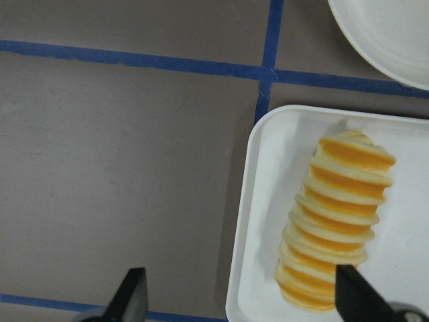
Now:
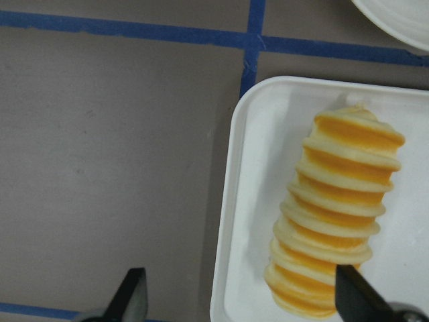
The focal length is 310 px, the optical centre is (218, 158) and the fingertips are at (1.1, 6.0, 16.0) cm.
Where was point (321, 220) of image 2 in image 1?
[324, 228]
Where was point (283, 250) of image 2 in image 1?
[291, 253]
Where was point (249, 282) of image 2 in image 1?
[260, 281]
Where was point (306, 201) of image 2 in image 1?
[312, 211]
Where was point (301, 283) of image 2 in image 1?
[306, 281]
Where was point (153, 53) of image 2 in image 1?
[180, 82]
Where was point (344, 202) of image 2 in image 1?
[344, 213]
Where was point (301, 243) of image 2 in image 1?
[307, 247]
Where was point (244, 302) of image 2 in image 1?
[255, 298]
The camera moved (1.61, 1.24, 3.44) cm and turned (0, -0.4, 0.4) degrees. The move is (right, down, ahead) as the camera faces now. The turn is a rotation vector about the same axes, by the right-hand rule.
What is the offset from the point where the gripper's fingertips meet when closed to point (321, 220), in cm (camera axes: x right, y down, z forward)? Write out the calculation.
Same point in image 1: (324, 228)
Lens distortion: small
Without the rotation = (324, 228) rotated by (0, 0.4, -0.4) degrees = (327, 227)
Parallax in y = 227 - 220 = 7 px, too small to triangulate
Depth ≈ 19.7 cm
Right of the camera = (x - centre x) * depth / focal length = (321 - 218) * 19.7 / 310 = 6.5 cm
Down from the camera = (y - centre y) * depth / focal length = (220 - 158) * 19.7 / 310 = 3.9 cm
Offset = (right, down, depth) - fingertips = (6.5, 3.9, 19.7) - (1.1, 6.0, 16.0) = (5.4, -2.1, 3.7) cm
Would closing now pinch that exact spot? no
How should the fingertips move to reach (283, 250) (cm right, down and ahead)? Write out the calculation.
Same point in image 1: (291, 253)
Lens distortion: small
Without the rotation = (291, 253) rotated by (0, 0.4, -0.4) degrees = (294, 253)
Parallax in x = 294 - 283 = 11 px
Pixels from centre = 294 - 218 = 76 px
Depth = (focal length * move right - pixels from centre * move ahead) / parallax = (310 * 1.61 - 76 * 3.44) / 11 = (499.1 - 261.44) / 11 = 237.66 / 11 = 21.6 cm
Right of the camera = (x - centre x) * depth / focal length = (283 - 218) * 21.6 / 310 = 4.5 cm
Down from the camera = (y - centre y) * depth / focal length = (250 - 158) * 21.6 / 310 = 6.4 cm
Offset = (right, down, depth) - fingertips = (4.5, 6.4, 21.6) - (1.1, 6.0, 16.0) = (3.4, 0.4, 5.6) cm
Would closing now pinch that exact spot? no
